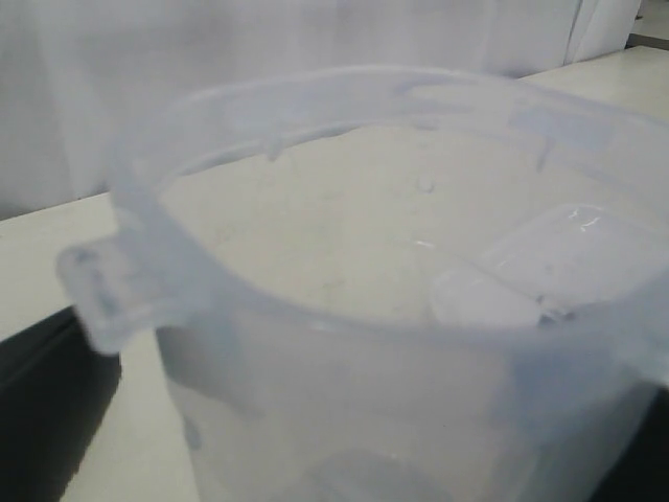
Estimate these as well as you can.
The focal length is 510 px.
Would you say the spot at 509,17 lies more than 100 centimetres from where the camera is? Write 1 for yes and 0 for no.

0

Need depth of the spot at 639,39 from the camera.

94.7 centimetres

Report the depth value at the spot at 97,469.

21.1 centimetres

